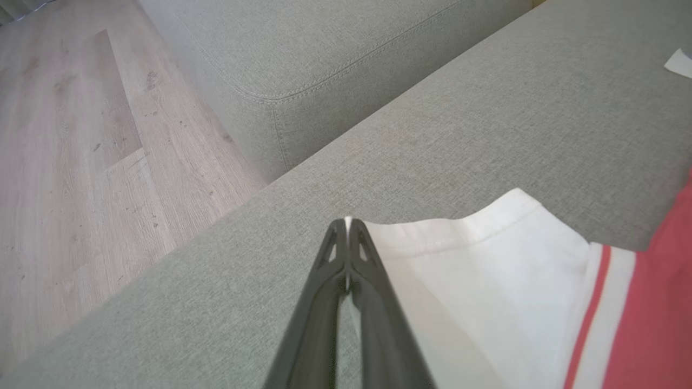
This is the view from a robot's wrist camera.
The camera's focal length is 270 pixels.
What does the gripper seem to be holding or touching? Its closed fingertips appear to be pinching or touching the edge of the white cloth.
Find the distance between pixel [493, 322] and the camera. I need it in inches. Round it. Approximately 5in.
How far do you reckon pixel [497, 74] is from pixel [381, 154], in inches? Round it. Approximately 5in.
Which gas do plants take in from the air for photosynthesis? Carbon dioxide
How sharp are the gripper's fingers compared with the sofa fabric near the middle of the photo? The near parts of the fingers are blurrier.
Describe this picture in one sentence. A dark two-fingered gripper is over a grey fabric sofa where white and red cloth lies, with a light wood-look floor to the left.
